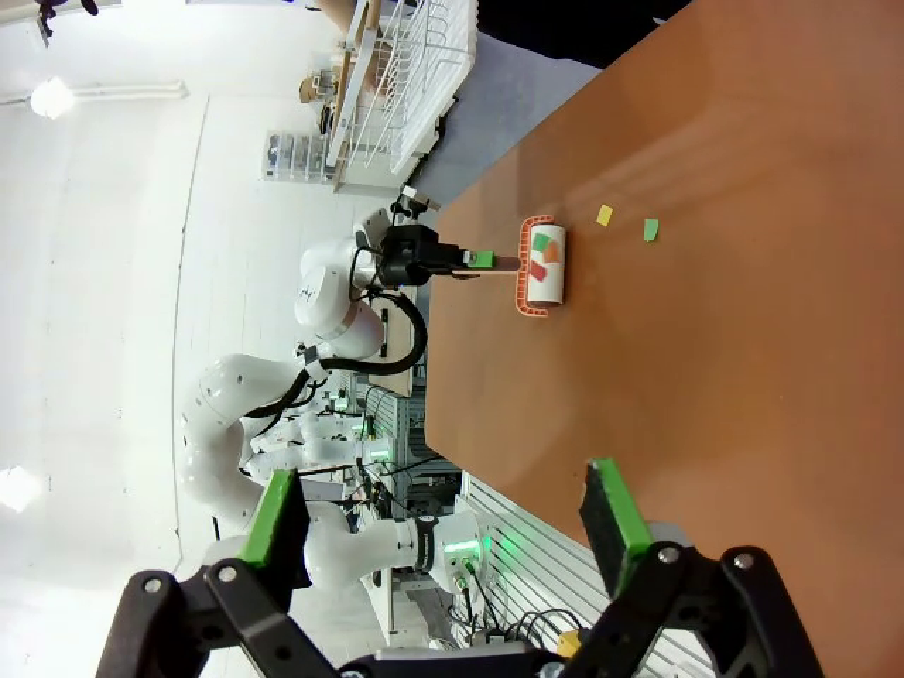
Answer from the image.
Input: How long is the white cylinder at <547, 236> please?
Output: ~11.0cm
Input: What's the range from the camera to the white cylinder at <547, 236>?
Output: ~65.8cm
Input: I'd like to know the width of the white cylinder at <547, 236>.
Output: ~4.8cm
